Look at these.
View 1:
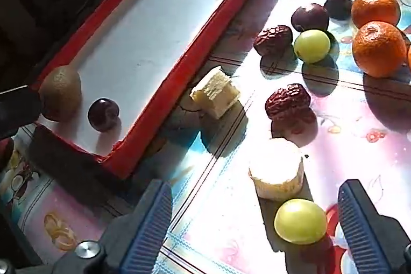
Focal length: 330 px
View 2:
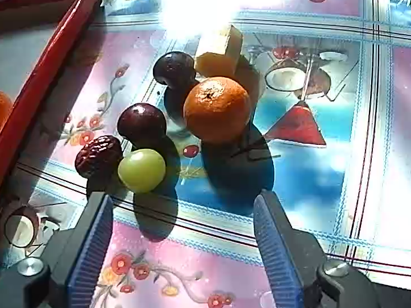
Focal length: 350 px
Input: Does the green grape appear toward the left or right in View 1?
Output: right
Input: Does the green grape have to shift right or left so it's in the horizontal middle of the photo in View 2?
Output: right
